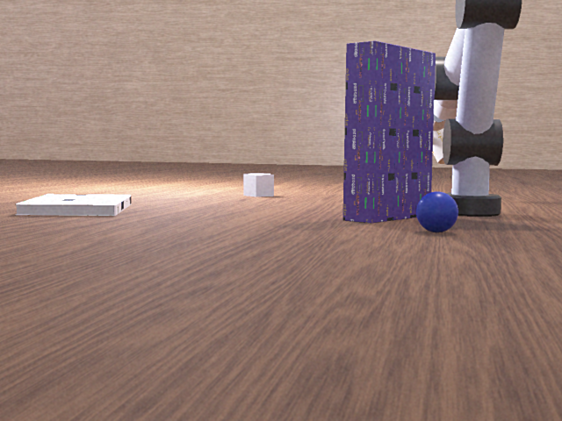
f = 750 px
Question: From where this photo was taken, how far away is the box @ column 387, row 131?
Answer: 4 ft.

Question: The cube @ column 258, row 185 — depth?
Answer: 6 ft.

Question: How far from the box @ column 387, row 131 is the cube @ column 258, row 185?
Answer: 2 ft.

